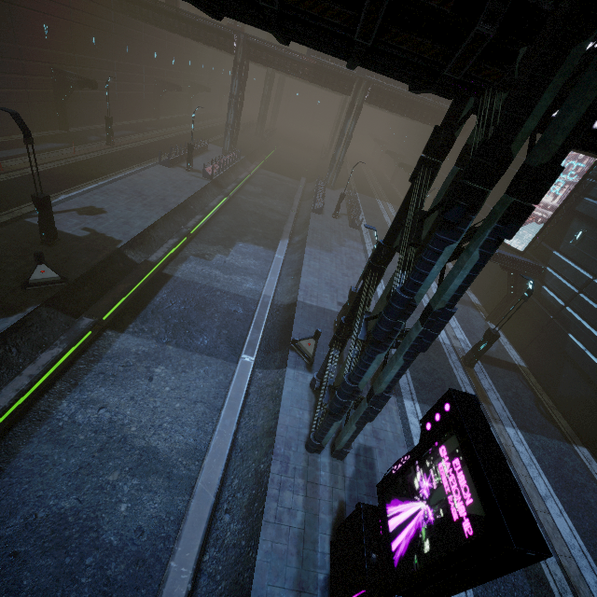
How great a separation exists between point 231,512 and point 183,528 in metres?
1.48

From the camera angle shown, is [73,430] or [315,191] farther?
[315,191]

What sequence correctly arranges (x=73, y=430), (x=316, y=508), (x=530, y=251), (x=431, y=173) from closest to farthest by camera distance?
(x=431, y=173) → (x=316, y=508) → (x=73, y=430) → (x=530, y=251)

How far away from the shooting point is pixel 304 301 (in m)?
17.0

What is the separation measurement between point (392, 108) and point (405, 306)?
116 ft

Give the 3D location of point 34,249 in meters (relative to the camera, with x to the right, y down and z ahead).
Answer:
(-12.42, -2.30, 14.02)

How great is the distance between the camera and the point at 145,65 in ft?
124

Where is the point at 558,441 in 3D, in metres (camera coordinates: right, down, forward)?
(12.06, 6.64, 13.85)

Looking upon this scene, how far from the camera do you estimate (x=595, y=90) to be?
4.16 metres

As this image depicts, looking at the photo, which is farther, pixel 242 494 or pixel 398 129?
pixel 398 129

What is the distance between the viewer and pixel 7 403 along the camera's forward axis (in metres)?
8.94

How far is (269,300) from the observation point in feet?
54.7

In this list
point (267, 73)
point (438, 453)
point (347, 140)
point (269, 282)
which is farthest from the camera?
point (267, 73)

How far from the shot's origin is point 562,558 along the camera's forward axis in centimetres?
962

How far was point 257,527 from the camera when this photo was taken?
8.14m

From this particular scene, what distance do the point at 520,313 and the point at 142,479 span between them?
2286 centimetres

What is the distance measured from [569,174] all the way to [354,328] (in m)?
20.7

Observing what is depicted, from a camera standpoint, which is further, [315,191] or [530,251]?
[315,191]

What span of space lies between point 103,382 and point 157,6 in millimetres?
38114

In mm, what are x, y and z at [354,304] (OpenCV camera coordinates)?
(1807, 197, 9719)

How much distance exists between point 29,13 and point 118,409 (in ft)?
103

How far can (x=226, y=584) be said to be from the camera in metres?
7.47

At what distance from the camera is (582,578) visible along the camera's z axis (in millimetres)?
9289
